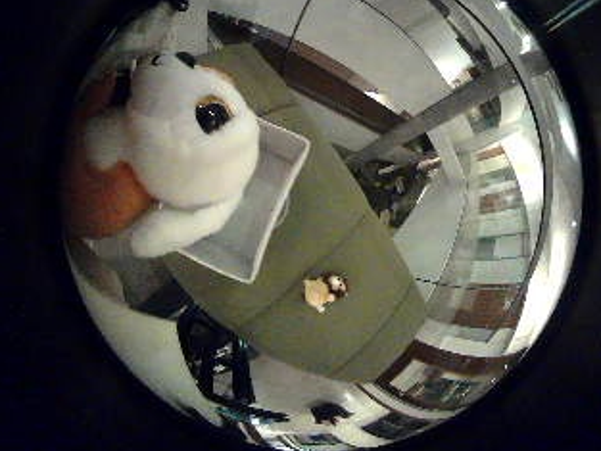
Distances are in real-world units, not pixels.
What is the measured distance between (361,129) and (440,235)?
3.845m

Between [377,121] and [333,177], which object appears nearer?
[333,177]

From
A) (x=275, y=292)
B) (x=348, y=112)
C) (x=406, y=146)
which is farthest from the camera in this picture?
(x=406, y=146)

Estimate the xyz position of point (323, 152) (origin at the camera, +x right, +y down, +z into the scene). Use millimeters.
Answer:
(87, -282, 507)

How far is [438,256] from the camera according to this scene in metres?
1.911

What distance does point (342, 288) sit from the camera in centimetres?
46.7

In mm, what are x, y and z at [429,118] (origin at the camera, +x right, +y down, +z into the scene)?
(3459, -2679, 2140)

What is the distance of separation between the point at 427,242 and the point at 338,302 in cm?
307.9

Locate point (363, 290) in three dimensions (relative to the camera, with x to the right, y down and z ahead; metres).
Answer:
(0.258, 0.292, 0.572)

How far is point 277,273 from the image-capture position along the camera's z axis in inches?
18.63

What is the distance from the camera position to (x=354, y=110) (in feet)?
11.138

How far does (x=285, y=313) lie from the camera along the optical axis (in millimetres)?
486

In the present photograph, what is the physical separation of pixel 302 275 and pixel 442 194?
4868 millimetres

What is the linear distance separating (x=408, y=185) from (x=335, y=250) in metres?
5.987

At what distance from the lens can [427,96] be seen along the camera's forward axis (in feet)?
5.660

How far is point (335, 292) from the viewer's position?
1.507 feet

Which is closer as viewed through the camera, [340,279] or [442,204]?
[340,279]

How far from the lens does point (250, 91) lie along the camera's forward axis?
40.1 cm

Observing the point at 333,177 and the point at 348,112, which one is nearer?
the point at 333,177

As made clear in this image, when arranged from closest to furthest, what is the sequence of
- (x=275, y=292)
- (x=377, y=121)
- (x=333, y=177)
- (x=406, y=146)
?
1. (x=275, y=292)
2. (x=333, y=177)
3. (x=377, y=121)
4. (x=406, y=146)

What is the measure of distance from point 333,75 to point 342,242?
5752mm

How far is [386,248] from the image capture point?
2.029 feet

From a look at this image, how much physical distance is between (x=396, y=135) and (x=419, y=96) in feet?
5.017
